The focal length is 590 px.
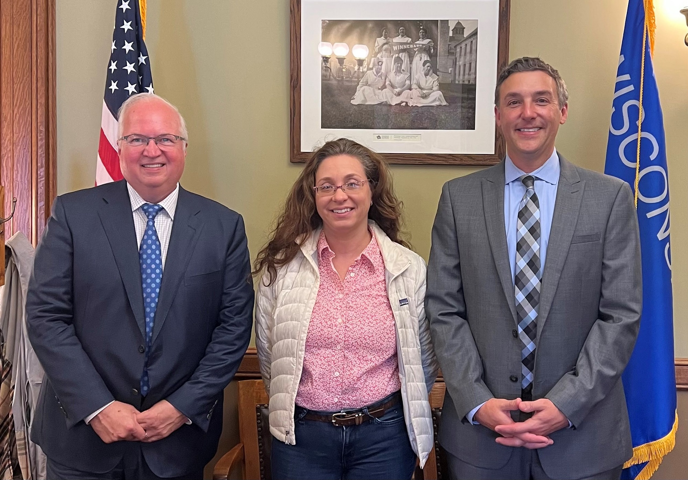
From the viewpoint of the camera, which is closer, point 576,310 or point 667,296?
point 576,310

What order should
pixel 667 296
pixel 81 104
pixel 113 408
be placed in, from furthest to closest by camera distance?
pixel 81 104 → pixel 667 296 → pixel 113 408

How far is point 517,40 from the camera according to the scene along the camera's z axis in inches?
100

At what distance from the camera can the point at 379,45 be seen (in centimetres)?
255

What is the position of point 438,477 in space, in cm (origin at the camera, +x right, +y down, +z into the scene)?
(39, 97, 241)

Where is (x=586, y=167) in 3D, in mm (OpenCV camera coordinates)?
(1059, -319, 2566)

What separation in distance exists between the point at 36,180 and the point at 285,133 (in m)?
1.11

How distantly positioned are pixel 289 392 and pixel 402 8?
5.54 ft

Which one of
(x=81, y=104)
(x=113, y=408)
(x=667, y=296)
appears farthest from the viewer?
(x=81, y=104)

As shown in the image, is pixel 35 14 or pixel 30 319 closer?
pixel 30 319

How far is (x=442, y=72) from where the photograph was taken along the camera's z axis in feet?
8.36

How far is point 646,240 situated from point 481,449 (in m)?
1.10

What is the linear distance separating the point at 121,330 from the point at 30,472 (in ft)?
3.03

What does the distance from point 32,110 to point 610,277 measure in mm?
2417

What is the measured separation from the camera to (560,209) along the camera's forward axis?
5.73 ft

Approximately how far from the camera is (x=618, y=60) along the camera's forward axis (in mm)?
2541

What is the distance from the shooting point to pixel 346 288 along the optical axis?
1.90 m

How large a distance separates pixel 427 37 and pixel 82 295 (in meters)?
1.73

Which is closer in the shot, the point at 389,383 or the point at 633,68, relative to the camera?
the point at 389,383

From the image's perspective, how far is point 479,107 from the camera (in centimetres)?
255

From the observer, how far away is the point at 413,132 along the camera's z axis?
8.41 feet

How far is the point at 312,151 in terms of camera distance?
258cm

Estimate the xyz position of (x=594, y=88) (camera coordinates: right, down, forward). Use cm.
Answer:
(109, -66, 255)
